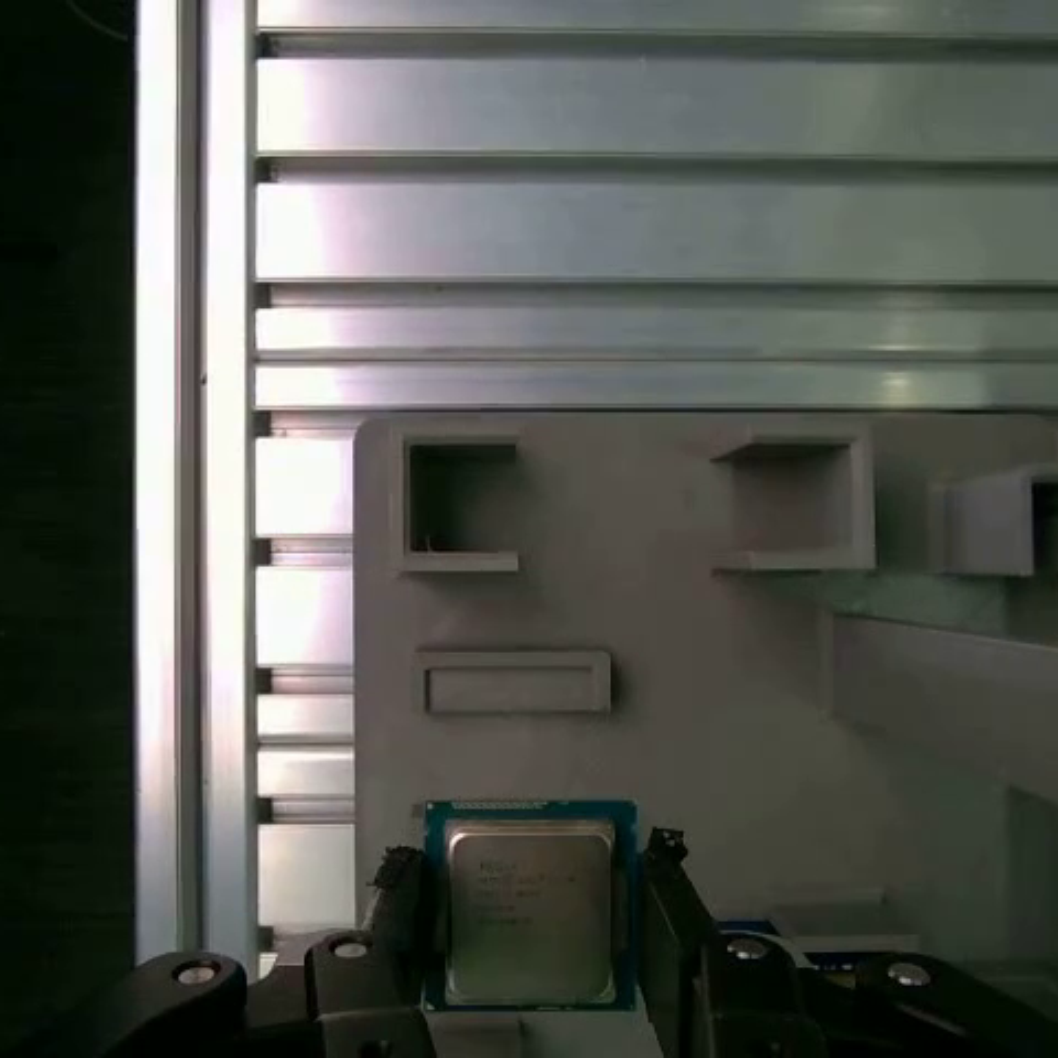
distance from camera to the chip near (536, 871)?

14.5 cm.

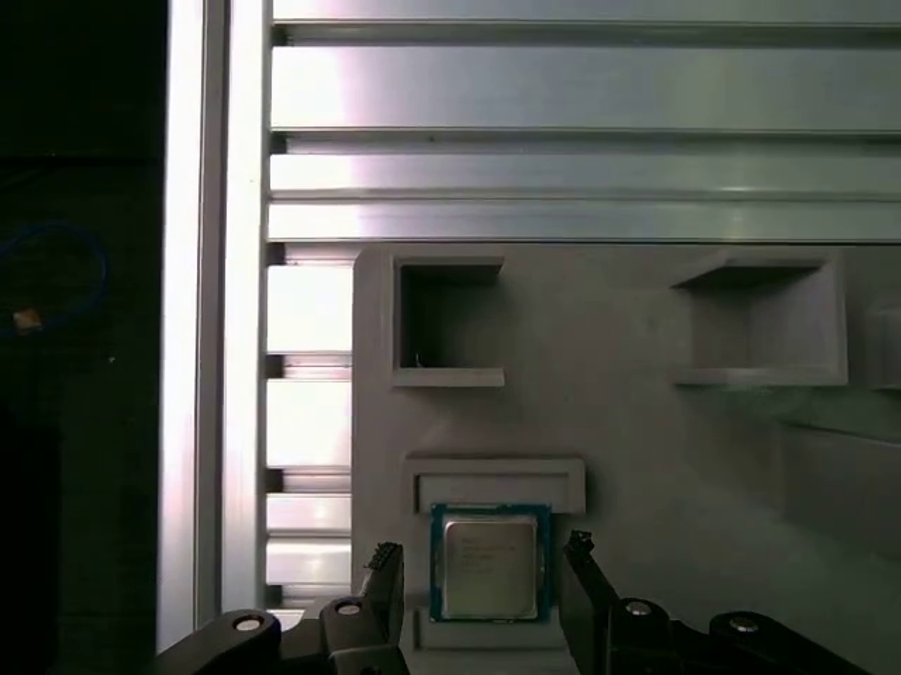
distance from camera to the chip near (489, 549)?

17.3 cm.

